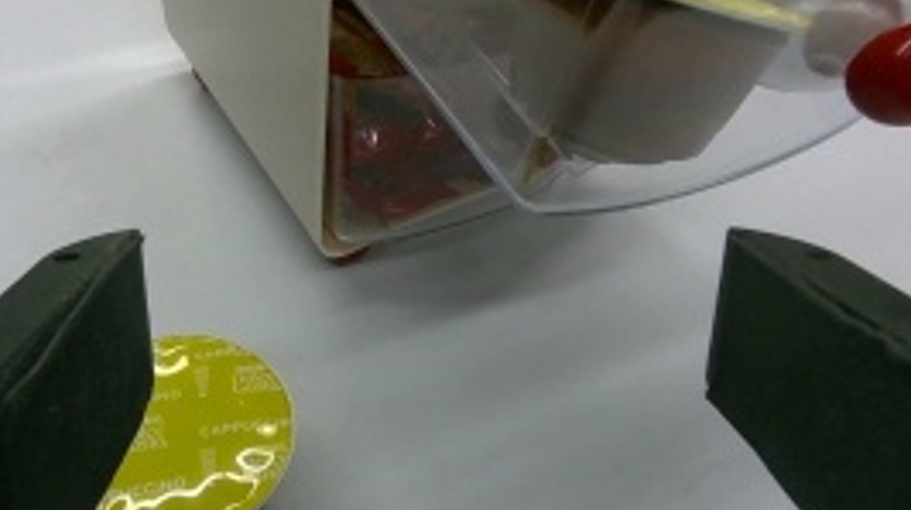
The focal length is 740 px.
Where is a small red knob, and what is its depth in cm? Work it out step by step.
Location: (909, 66)
Opposite edges: (907, 25), (907, 124)
Size in the image = 124 − 25 = 99 px
True size ≈ 1.6 cm
Distance = focal length × true size / size in the image = 740 × 1.6 / 99 = 12.0 cm
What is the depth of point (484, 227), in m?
0.268
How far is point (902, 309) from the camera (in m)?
0.074
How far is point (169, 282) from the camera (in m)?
0.240
